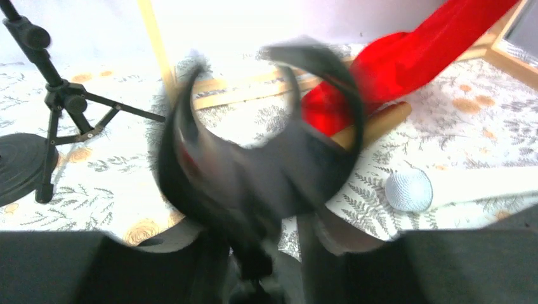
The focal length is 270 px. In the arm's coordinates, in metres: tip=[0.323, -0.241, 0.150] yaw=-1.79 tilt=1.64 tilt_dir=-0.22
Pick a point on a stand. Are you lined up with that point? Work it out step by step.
Stand: at (26, 168)
Where the gripper would land, going straight down: (264, 279)
Error right in the image ≈ -0.279 m
Error up in the image ≈ 0.116 m
Image right, in the arm's axes = (cos(yaw), sin(yaw)) = (cos(-1.79), sin(-1.79)) = (-0.217, -0.976)
Image up, in the arm's axes = (-sin(yaw), cos(yaw)) = (0.976, -0.217)
Move = error right · image right + error up · image up = -0.279 · (-0.217, -0.976) + 0.116 · (0.976, -0.217) = (0.174, 0.247) m
Goal = tip + move = (0.323, -0.241) + (0.174, 0.247) = (0.497, 0.006) m
Distance to move = √(0.174² + 0.247²) = 0.302 m
Lined up (within 0.02 m)? 0.302 ≥ 0.02, so no
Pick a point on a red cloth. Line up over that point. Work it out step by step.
Red cloth: at (402, 60)
Where the gripper would land, going straight down: (264, 279)
Error right in the image ≈ 0.164 m
Error up in the image ≈ 0.224 m
Image right, in the arm's axes = (cos(yaw), sin(yaw)) = (cos(-1.79), sin(-1.79)) = (-0.217, -0.976)
Image up, in the arm's axes = (-sin(yaw), cos(yaw)) = (0.976, -0.217)
Move = error right · image right + error up · image up = 0.164 · (-0.217, -0.976) + 0.224 · (0.976, -0.217) = (0.183, -0.209) m
Goal = tip + move = (0.323, -0.241) + (0.183, -0.209) = (0.506, -0.450) m
Distance to move = √(0.183² + (-0.209)²) = 0.278 m
Lined up already (within 0.02 m)? 0.278 ≥ 0.02, so no
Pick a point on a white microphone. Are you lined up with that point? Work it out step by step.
White microphone: at (420, 190)
Where the gripper would land, going straight down: (264, 279)
Error right in the image ≈ 0.151 m
Error up in the image ≈ 0.070 m
Image right, in the arm's axes = (cos(yaw), sin(yaw)) = (cos(-1.79), sin(-1.79)) = (-0.217, -0.976)
Image up, in the arm's axes = (-sin(yaw), cos(yaw)) = (0.976, -0.217)
Move = error right · image right + error up · image up = 0.151 · (-0.217, -0.976) + 0.070 · (0.976, -0.217) = (0.036, -0.163) m
Goal = tip + move = (0.323, -0.241) + (0.036, -0.163) = (0.359, -0.404) m
Distance to move = √(0.036² + (-0.163)²) = 0.167 m
Lined up (within 0.02 m)? 0.167 ≥ 0.02, so no
